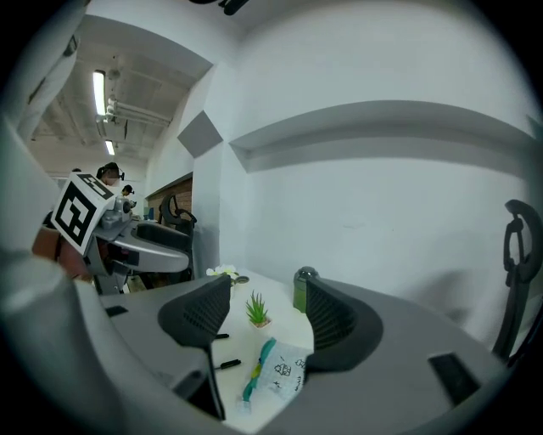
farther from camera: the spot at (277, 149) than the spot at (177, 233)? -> Yes
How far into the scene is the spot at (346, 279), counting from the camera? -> 0.478 m
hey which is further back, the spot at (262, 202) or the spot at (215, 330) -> The spot at (262, 202)
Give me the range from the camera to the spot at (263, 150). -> 0.712 m
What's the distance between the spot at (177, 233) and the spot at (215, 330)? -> 0.183 m
